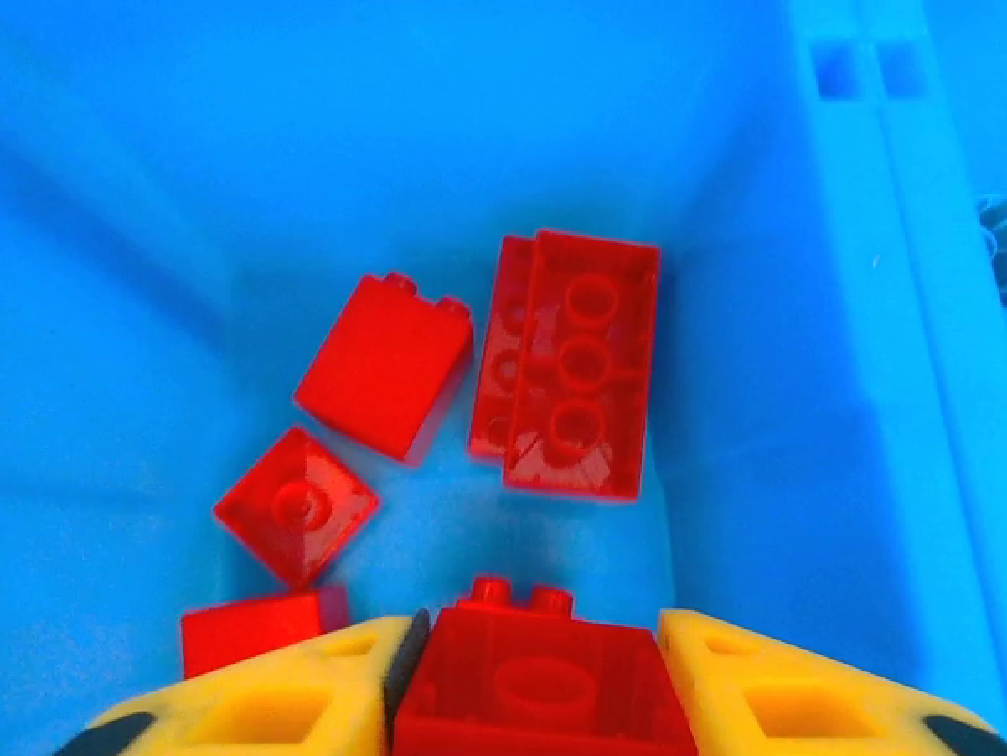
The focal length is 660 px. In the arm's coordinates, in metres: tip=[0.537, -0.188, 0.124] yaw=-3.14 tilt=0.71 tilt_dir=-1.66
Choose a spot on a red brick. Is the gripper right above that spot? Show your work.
Red brick: pixel (543, 713)
Going straight down, the gripper lands at: (535, 650)
Gap right in the image ≈ 0.000 m
Gap up in the image ≈ -0.004 m
Image right, in the arm's axes = (cos(yaw), sin(yaw)) = (cos(-3.14), sin(-3.14)) = (-1.000, -0.002)
Image up, in the arm's axes = (-sin(yaw), cos(yaw)) = (0.002, -1.000)
Move = gap right * image right + gap up * image up = 0.000 * (-1.000, -0.002) + (-0.004) * (0.002, -1.000) = (0.000, 0.004) m
Target = tip + move = (0.537, -0.188) + (0.000, 0.004) = (0.537, -0.184) m
Length of the move = sqrt(0.000^2 + 0.004^2) = 0.004 m
Lined up (within 0.02 m)? 0.004 < 0.02, so yes
